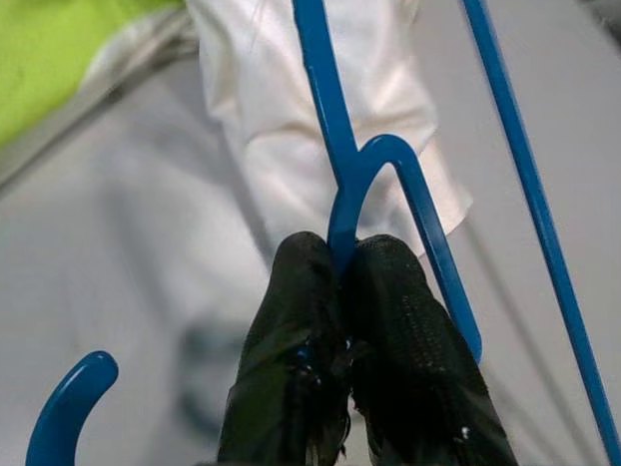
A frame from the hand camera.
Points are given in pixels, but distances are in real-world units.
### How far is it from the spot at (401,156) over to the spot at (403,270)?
My estimate is 3.7 centimeters.

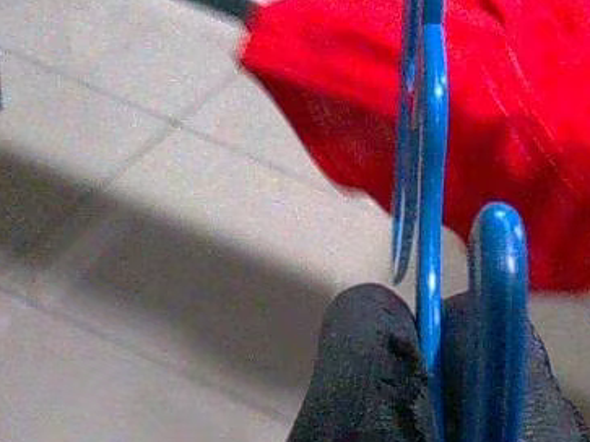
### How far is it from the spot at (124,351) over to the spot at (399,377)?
My estimate is 98.2 centimeters.

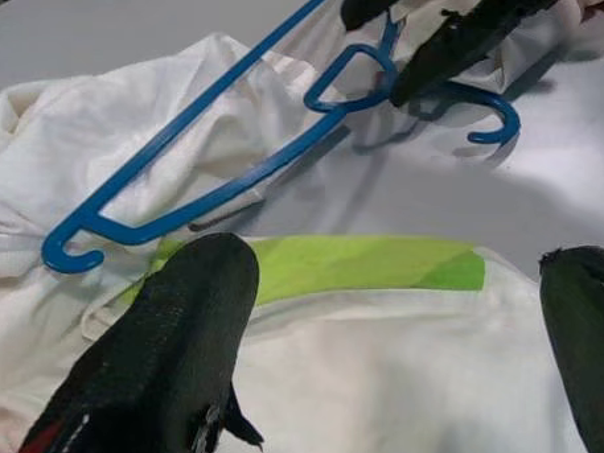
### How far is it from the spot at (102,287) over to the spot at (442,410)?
My estimate is 15.4 centimeters.

